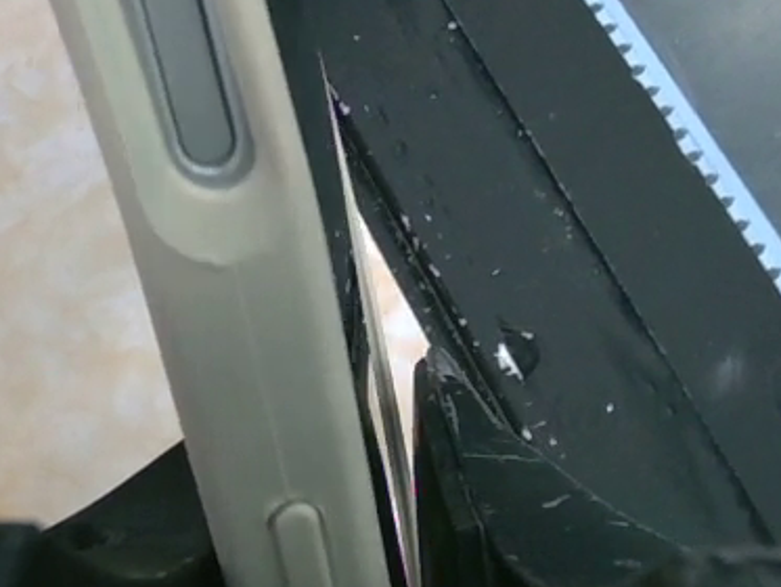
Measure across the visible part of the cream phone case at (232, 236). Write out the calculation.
Physical span ≈ 1.2 cm
Edge pixels: (139, 266), (316, 210)
Apparent span = √((316 - 139)² + (266 - 210)²) = 186 px
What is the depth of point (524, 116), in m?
0.37
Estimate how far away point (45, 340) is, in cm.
34.9
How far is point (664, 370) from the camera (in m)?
0.34
